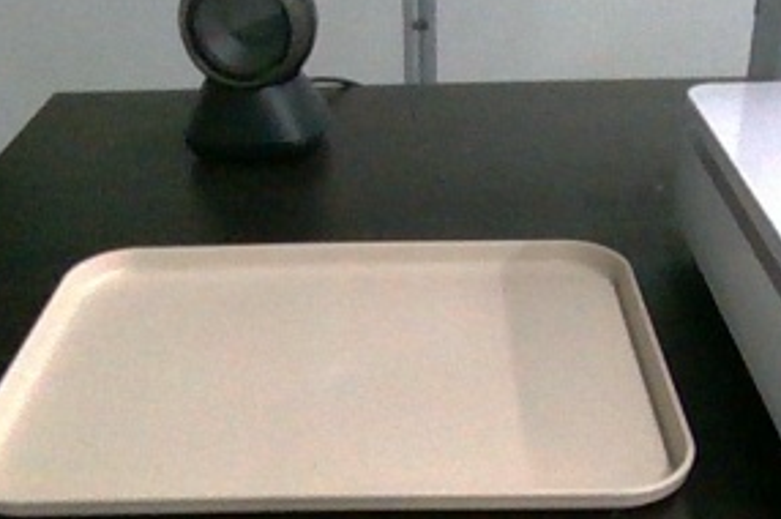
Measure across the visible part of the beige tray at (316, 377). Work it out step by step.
Physical size ≈ 30.1 cm
Edge pixels: (0, 382), (666, 372)
Apparent size = sqrt((666 - 0)^2 + (382 - 372)^2) = 666 px
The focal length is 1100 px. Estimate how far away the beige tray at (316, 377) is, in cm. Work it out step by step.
Depth = focal length * physical size / apparent size = 1100 * 30.1 / 666 = 49.7 cm
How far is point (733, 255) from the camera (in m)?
0.501
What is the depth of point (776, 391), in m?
0.439
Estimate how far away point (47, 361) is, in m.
0.525
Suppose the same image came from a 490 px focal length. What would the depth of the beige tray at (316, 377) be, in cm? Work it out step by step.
Depth = focal length * physical size / apparent size = 490 * 30.1 / 666 = 22.1 cm
